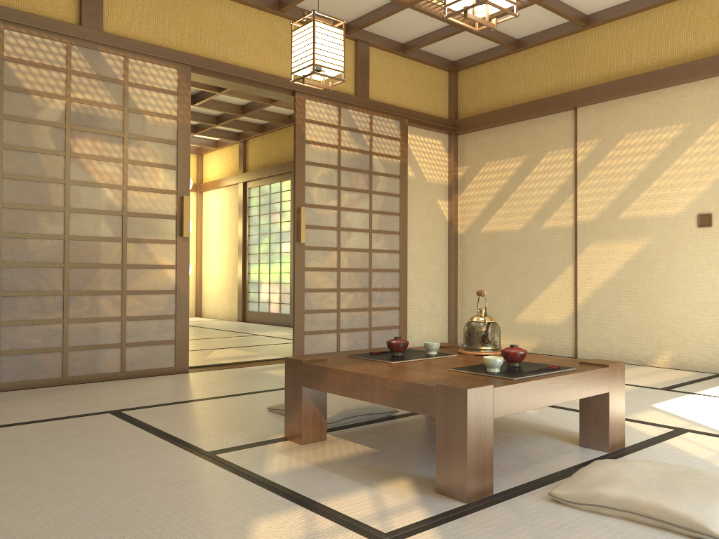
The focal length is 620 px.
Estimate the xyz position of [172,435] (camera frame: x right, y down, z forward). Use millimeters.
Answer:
(-816, 724, 2715)

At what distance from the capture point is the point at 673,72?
4.86m

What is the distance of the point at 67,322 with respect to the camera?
4026 mm

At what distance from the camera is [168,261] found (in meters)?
4.48

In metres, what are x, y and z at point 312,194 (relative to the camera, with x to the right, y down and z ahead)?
(-0.40, -0.64, 5.32)

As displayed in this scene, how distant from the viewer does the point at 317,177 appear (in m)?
5.35

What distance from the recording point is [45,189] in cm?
396

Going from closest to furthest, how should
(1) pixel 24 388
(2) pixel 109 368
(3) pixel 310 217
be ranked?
(1) pixel 24 388 → (2) pixel 109 368 → (3) pixel 310 217

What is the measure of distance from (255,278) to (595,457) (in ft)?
25.5

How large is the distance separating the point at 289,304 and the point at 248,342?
2.38 metres

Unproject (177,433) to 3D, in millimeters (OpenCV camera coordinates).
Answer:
(-805, 724, 2751)

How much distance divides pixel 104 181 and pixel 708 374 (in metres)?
4.49

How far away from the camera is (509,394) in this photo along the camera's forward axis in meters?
2.04

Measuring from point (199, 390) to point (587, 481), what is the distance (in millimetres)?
2527

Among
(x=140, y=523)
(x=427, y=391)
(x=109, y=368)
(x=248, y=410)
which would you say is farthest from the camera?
(x=109, y=368)

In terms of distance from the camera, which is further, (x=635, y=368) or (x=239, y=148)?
(x=239, y=148)

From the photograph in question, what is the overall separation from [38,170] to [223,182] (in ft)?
21.3

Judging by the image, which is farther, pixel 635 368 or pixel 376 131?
pixel 376 131

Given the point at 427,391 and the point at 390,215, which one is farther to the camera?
the point at 390,215

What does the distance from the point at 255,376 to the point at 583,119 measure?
142 inches

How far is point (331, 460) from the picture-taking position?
2346 millimetres

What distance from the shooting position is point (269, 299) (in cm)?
940

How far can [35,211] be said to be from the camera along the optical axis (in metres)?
3.92
